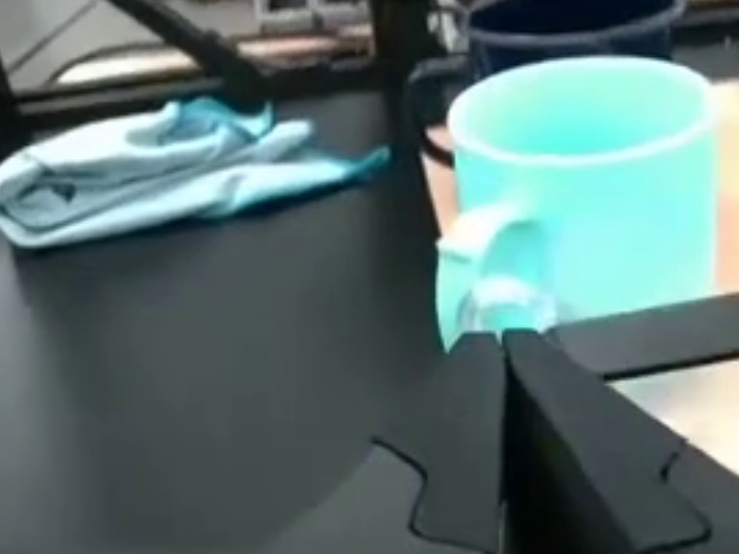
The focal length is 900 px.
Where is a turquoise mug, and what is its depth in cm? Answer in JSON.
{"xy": [580, 241], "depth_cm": 26.6}
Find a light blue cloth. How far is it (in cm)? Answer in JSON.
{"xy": [188, 163], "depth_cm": 57.6}
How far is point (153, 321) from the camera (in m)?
0.47
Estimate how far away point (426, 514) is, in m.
0.06
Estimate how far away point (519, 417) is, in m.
0.09
